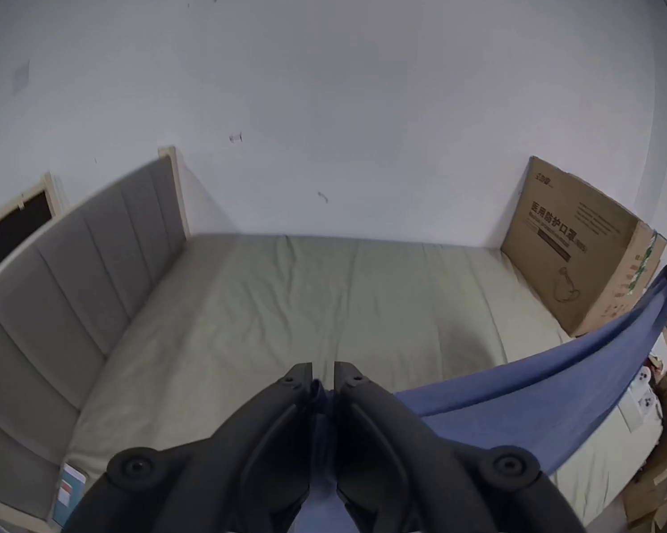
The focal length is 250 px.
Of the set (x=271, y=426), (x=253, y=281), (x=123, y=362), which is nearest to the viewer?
(x=271, y=426)

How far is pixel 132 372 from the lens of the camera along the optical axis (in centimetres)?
45.0

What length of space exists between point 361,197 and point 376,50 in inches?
21.90

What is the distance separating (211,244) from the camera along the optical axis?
927 mm

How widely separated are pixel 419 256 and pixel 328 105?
0.661 m

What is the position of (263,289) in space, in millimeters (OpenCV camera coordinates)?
(-209, 70, 742)

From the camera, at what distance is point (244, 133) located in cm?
79.1

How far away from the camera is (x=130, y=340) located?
520mm

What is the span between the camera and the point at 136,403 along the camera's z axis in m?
0.392

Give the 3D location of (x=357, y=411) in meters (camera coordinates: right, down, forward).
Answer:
(0.009, 0.048, 0.076)

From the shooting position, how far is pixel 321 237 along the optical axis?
102.2 cm

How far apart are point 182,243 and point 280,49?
819mm

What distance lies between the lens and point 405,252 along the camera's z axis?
0.987 meters

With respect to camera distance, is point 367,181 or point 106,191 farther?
point 367,181

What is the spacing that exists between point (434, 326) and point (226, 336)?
1.847ft

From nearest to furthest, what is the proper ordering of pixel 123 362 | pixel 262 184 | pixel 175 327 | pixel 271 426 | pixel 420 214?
pixel 271 426, pixel 123 362, pixel 175 327, pixel 262 184, pixel 420 214

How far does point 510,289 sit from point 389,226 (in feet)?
1.855

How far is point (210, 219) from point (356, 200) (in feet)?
1.987

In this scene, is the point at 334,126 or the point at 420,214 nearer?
the point at 334,126

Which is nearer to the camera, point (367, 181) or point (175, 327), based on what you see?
point (175, 327)

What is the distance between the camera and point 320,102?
0.751 meters

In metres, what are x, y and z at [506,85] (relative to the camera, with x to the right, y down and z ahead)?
(0.700, -0.710, 0.686)

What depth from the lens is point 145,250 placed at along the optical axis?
653mm
